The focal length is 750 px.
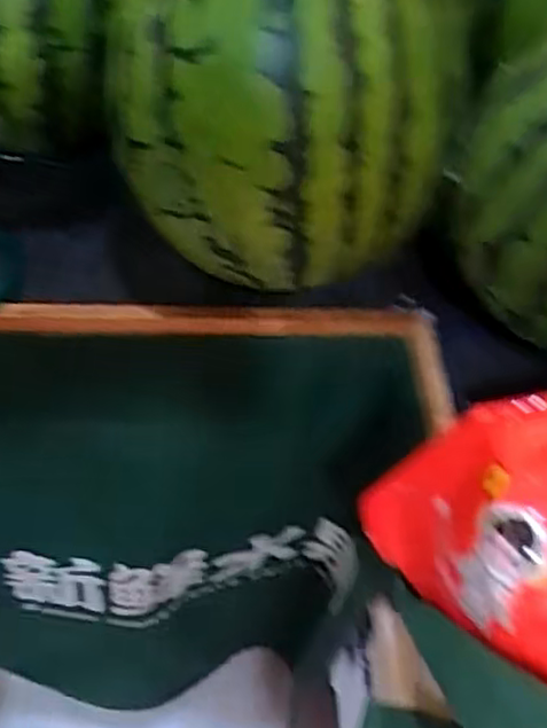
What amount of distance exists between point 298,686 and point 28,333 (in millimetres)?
920

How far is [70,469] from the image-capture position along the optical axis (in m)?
0.826

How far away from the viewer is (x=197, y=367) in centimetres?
71.1

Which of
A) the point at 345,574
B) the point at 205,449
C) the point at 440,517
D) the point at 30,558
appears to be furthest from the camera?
the point at 345,574

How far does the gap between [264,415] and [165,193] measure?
1.000 feet

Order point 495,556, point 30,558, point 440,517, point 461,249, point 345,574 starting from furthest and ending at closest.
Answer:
1. point 345,574
2. point 30,558
3. point 461,249
4. point 440,517
5. point 495,556

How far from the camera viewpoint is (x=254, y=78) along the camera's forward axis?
0.460 meters

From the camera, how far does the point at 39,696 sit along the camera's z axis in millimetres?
1367

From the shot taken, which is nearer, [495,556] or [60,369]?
[495,556]

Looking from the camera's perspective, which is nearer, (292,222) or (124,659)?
(292,222)

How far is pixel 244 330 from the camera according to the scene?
67.7 cm

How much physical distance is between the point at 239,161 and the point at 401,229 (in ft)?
0.506

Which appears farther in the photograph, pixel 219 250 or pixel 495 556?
pixel 219 250

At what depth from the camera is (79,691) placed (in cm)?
137.6

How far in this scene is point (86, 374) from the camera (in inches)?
27.96

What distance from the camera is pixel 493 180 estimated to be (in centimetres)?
49.7

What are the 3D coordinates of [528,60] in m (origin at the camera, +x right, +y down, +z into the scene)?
(0.170, -0.203, 0.494)

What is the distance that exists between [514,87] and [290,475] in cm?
49.9

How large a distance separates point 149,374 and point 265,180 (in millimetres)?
279

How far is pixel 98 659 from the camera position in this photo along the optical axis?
1.371 m

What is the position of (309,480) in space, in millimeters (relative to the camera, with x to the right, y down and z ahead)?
(41, 134, 874)

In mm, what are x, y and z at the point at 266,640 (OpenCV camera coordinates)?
(-13, 486, 1350)

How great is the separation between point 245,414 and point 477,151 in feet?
1.217
